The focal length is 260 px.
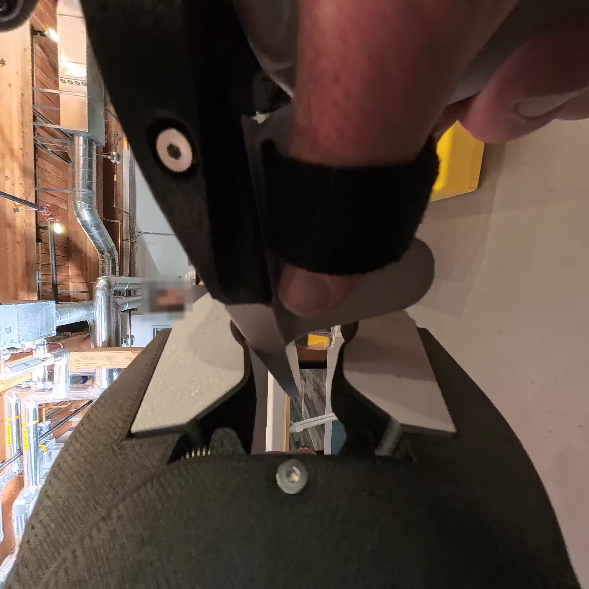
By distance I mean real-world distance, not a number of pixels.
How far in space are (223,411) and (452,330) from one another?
0.886 ft

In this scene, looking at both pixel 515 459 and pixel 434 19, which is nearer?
pixel 434 19

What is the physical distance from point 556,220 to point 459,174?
0.08 metres

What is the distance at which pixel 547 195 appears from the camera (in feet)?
0.60

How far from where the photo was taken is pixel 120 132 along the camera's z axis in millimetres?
3836

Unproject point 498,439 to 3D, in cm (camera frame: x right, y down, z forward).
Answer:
(4.6, 3.3, 5.8)

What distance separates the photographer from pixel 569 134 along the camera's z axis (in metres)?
0.17

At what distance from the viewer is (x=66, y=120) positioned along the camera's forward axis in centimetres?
268.4

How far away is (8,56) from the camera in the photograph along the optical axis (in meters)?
2.40

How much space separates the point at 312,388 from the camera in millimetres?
3795

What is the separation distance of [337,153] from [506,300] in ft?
0.79

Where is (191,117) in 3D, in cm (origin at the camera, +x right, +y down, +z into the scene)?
(-1.5, -2.6, 3.8)

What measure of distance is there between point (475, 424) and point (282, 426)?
1.186 feet

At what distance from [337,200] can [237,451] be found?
0.180 feet

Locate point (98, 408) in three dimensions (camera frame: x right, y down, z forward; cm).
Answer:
(-4.9, 2.9, 6.4)

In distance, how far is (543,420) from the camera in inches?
7.13

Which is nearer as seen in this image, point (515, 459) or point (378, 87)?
point (378, 87)

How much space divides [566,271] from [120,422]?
0.821ft

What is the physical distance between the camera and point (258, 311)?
0.07 m

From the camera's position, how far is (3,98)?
2407mm
